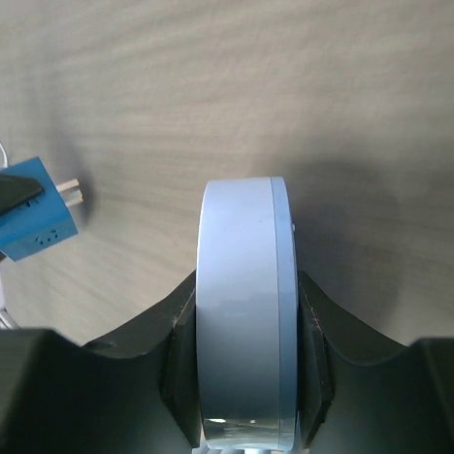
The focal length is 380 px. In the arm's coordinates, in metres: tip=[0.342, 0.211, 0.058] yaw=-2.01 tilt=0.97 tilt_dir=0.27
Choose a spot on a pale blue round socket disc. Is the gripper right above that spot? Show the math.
Pale blue round socket disc: pixel (239, 311)
Spot straight below the gripper: (317, 257)
Offset right in the image ≈ 0.032 m (measured in the arm's xy plane; from this camera angle, the point appears left of the landing spot)
Offset up in the image ≈ 0.007 m (measured in the arm's xy plane; from this camera angle, the point appears below the landing spot)
Image right, in the arm's axes = (cos(yaw), sin(yaw)) = (cos(-2.01), sin(-2.01)) = (-0.425, -0.905)
Image up, in the arm's axes = (-sin(yaw), cos(yaw)) = (0.905, -0.425)
Move = offset right × image right + offset up × image up = 0.032 × (-0.425, -0.905) + 0.007 × (0.905, -0.425) = (-0.007, -0.032) m
New position = tip + move = (0.342, 0.211) + (-0.007, -0.032) = (0.335, 0.179) m
Distance to move = √((-0.007)² + (-0.032)²) = 0.033 m
Lined up (within 0.02 m)? 0.033 ≥ 0.02, so no
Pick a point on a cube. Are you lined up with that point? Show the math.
Cube: pixel (32, 208)
Spot straight below the gripper: (317, 257)
Offset right in the image ≈ -0.232 m
Offset up in the image ≈ 0.006 m
Image right, in the arm's axes = (cos(yaw), sin(yaw)) = (cos(-2.01), sin(-2.01)) = (-0.425, -0.905)
Image up, in the arm's axes = (-sin(yaw), cos(yaw)) = (0.905, -0.425)
Move = offset right × image right + offset up × image up = -0.232 × (-0.425, -0.905) + 0.006 × (0.905, -0.425) = (0.104, 0.207) m
New position = tip + move = (0.342, 0.211) + (0.104, 0.207) = (0.446, 0.418) m
Distance to move = √(0.104² + 0.207²) = 0.232 m
Lined up (within 0.02 m)? 0.232 ≥ 0.02, so no
